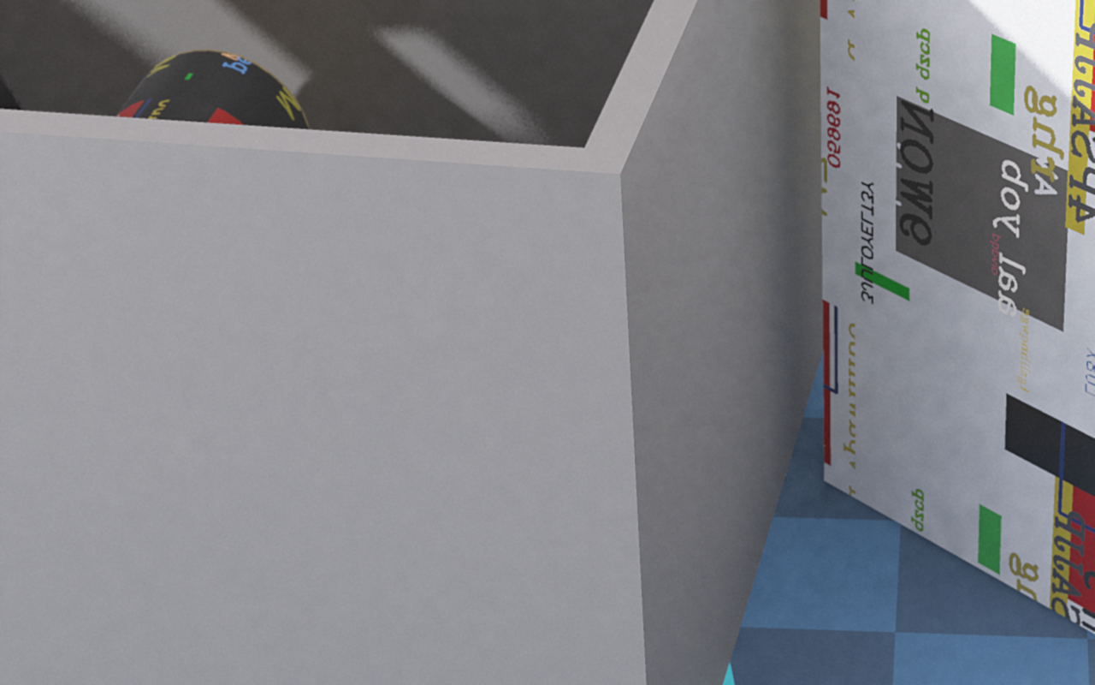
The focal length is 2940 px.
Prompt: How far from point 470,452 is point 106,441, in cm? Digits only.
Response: 7.4

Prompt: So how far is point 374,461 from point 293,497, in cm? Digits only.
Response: 2.0

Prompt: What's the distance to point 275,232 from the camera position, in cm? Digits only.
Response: 53.2

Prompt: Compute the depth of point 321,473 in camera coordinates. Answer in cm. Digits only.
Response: 55.9

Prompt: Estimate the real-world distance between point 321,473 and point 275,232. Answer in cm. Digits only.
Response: 5.3

